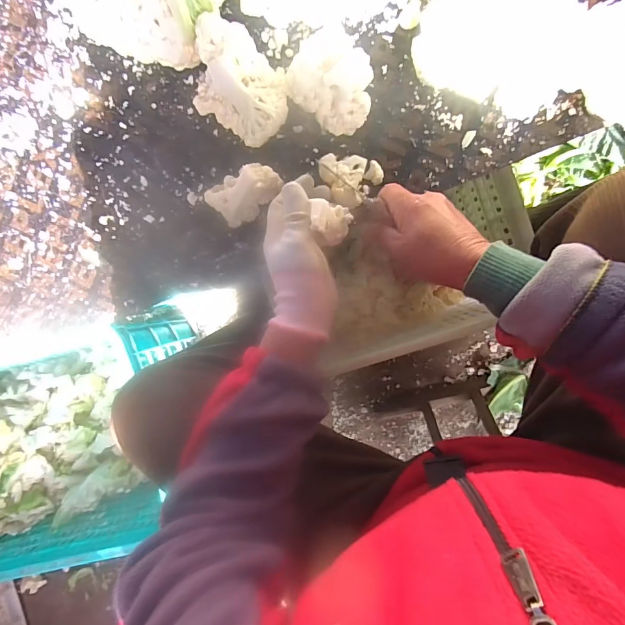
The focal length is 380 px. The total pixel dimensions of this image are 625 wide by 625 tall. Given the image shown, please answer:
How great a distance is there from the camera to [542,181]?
2.304 ft

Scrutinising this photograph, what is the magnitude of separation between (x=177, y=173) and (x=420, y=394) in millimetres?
622

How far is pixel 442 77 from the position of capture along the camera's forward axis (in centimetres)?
73.5

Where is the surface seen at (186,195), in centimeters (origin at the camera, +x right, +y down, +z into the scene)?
(-14.8, -13.8, 44.6)

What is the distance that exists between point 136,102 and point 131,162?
6.8 cm

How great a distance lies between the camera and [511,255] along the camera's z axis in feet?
0.986

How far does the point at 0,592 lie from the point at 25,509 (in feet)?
1.168

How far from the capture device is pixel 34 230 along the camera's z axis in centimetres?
47.3

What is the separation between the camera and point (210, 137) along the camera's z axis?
1.430 ft

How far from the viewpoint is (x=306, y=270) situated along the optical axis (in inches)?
12.62

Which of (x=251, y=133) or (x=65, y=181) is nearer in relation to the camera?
(x=251, y=133)

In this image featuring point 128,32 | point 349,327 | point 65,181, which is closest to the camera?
point 128,32

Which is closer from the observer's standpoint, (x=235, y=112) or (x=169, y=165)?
(x=235, y=112)

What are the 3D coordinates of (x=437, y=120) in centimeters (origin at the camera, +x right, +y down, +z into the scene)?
(13.6, -20.9, 41.3)

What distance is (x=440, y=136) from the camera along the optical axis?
1.357ft

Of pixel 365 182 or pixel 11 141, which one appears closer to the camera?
pixel 365 182

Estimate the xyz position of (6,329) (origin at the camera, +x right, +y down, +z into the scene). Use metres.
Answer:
(-0.397, 0.022, 0.493)

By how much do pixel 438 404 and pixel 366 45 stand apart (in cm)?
64.5

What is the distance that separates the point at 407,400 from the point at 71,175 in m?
0.699

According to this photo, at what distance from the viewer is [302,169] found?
0.431 meters

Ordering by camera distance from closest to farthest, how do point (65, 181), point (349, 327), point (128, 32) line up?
1. point (128, 32)
2. point (65, 181)
3. point (349, 327)

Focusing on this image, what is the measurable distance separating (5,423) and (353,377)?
2.252 ft

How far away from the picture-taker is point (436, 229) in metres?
0.314
